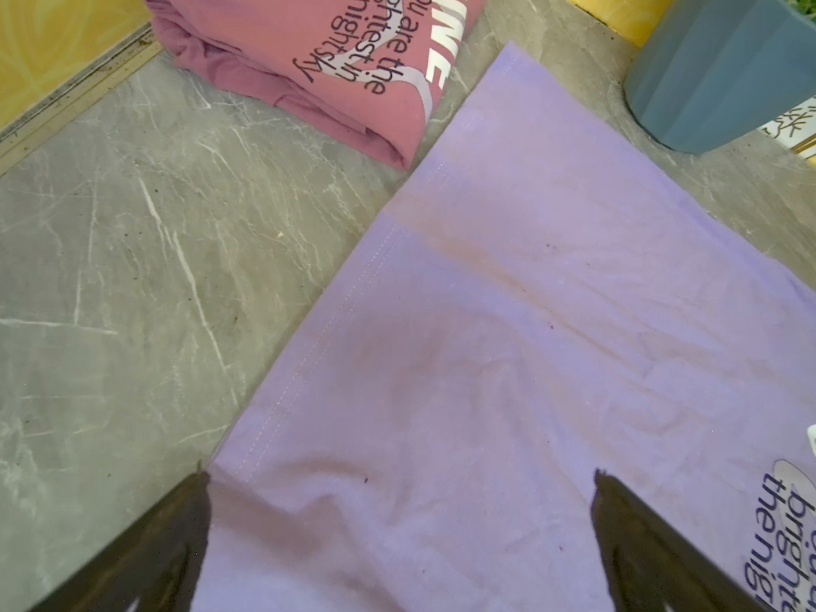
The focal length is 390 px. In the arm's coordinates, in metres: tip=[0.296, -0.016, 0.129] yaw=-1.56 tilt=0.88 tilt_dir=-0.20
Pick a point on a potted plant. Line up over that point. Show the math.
Potted plant: pixel (783, 14)
Spot straight below the gripper: (338, 469)
Gap right in the picture: about 0.254 m
Gap up in the picture: about 0.244 m
Picture right, in the arm's axes = (cos(yaw), sin(yaw)) = (cos(-1.56), sin(-1.56)) = (0.011, -1.000)
Picture up, in the arm's axes = (-sin(yaw), cos(yaw)) = (1.000, 0.011)
Move = gap right * picture right + gap up * picture up = 0.254 * (0.011, -1.000) + 0.244 * (1.000, 0.011) = (0.247, -0.251) m
Goal = tip + move = (0.296, -0.016) + (0.247, -0.251) = (0.543, -0.267) m
Length of the move = sqrt(0.247^2 + (-0.251)^2) = 0.352 m
Lined up already (within 0.02 m)? 0.352 >= 0.02, so no
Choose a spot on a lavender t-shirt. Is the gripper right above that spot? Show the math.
Lavender t-shirt: pixel (548, 330)
Spot straight below the gripper: (338, 469)
Gap right in the picture: about 0.139 m
Gap up in the picture: about 0.079 m
Picture right, in the arm's axes = (cos(yaw), sin(yaw)) = (cos(-1.56), sin(-1.56)) = (0.011, -1.000)
Picture up, in the arm's axes = (-sin(yaw), cos(yaw)) = (1.000, 0.011)
Move = gap right * picture right + gap up * picture up = 0.139 * (0.011, -1.000) + 0.079 * (1.000, 0.011) = (0.081, -0.138) m
Goal = tip + move = (0.296, -0.016) + (0.081, -0.138) = (0.377, -0.154) m
Length of the move = sqrt(0.081^2 + (-0.138)^2) = 0.160 m
Lined up (within 0.02 m)? 0.160 >= 0.02, so no
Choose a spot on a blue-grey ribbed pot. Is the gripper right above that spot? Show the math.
Blue-grey ribbed pot: pixel (733, 59)
Spot straight below the gripper: (338, 469)
Gap right in the picture: about 0.258 m
Gap up in the picture: about 0.246 m
Picture right, in the arm's axes = (cos(yaw), sin(yaw)) = (cos(-1.56), sin(-1.56)) = (0.011, -1.000)
Picture up, in the arm's axes = (-sin(yaw), cos(yaw)) = (1.000, 0.011)
Move = gap right * picture right + gap up * picture up = 0.258 * (0.011, -1.000) + 0.246 * (1.000, 0.011) = (0.249, -0.255) m
Goal = tip + move = (0.296, -0.016) + (0.249, -0.255) = (0.545, -0.271) m
Length of the move = sqrt(0.249^2 + (-0.255)^2) = 0.356 m
Lined up (within 0.02 m)? 0.356 >= 0.02, so no
